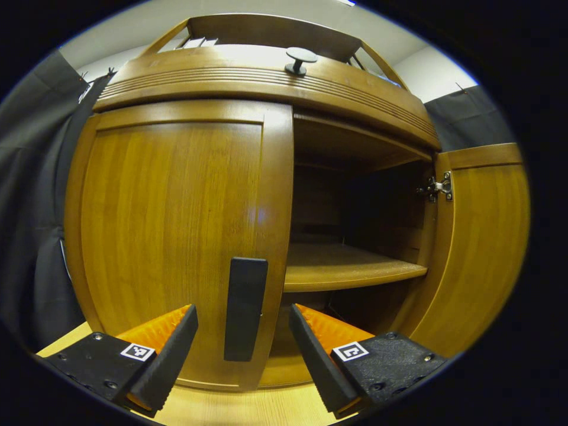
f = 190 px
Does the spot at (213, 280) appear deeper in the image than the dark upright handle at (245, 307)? yep
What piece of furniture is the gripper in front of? A wooden cabinet
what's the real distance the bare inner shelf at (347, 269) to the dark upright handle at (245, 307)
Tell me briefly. Approximately 18.5 cm.
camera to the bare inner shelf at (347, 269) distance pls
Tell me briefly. Estimated at 27.0 cm.
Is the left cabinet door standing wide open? No, the left door is closed.
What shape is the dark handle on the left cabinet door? It is a tall, narrow rectangle.
